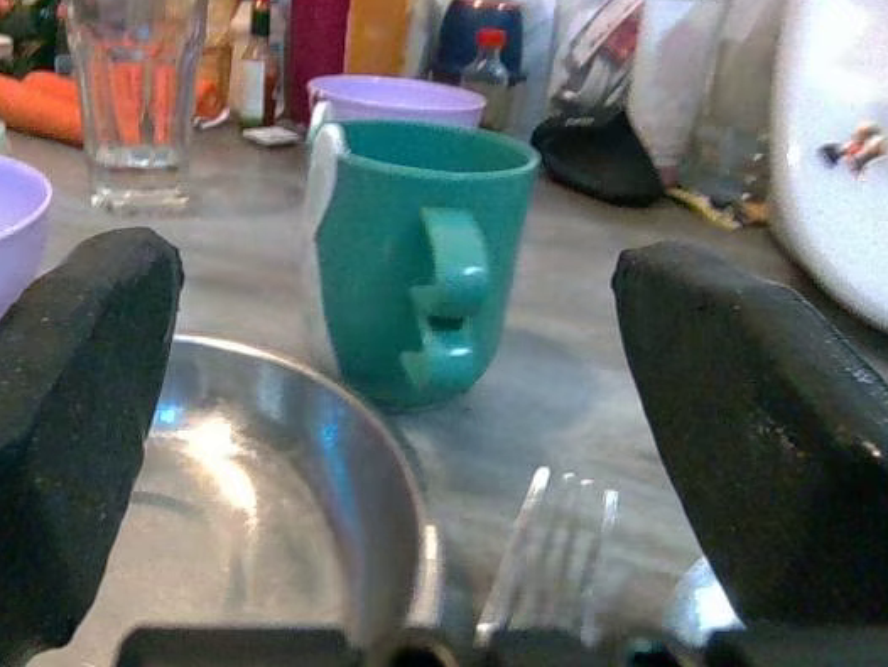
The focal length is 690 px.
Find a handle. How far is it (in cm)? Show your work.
Location: (449, 303)
Opposite edges: (436, 389), (457, 210)
Apparent size = sqrt((457 - 436)**2 + (389 - 210)**2) = 180 px
Actual size ~ 5.3 cm
Distance from the camera = focal length * actual size / apparent size = 690 * 5.3 / 180 = 20.3 cm
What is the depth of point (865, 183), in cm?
32.9
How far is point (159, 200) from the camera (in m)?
0.416
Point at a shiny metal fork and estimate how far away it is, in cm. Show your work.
Location: (551, 566)
Opposite edges: (503, 555), (598, 570)
Apparent size = sqrt((598 - 503)**2 + (570 - 555)**2) = 96 px
Actual size ~ 2.5 cm
Distance from the camera = focal length * actual size / apparent size = 690 * 2.5 / 96 = 18.0 cm
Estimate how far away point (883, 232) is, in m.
0.318
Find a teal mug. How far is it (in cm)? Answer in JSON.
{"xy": [416, 206], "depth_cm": 20.8}
